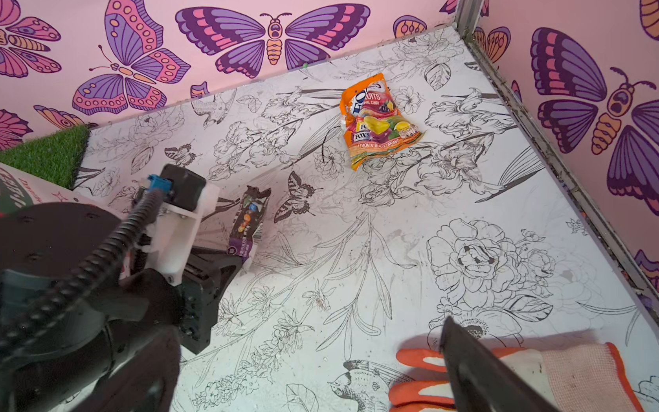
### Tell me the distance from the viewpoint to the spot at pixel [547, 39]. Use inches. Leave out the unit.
16.1

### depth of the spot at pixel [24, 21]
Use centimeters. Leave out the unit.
42.4

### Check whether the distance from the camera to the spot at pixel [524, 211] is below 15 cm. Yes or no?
No

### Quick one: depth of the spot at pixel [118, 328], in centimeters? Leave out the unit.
17.9

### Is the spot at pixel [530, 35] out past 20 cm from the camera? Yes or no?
Yes

